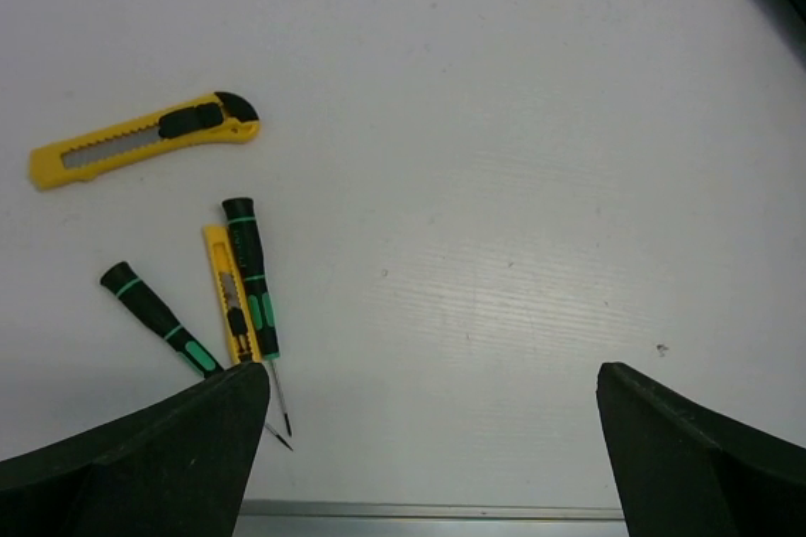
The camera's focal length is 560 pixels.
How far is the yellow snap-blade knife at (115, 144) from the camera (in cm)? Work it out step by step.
True size ≈ 12.4 cm
Endpoints: (30, 165), (255, 111)
Size in the image = sqrt((255 - 30)^2 + (165 - 111)^2) = 231 px
Depth = focal length * true size / size in the image = 560 * 12.4 / 231 = 30.1 cm
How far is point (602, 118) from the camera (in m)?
0.394
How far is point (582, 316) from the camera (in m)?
0.383
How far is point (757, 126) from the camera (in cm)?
42.6
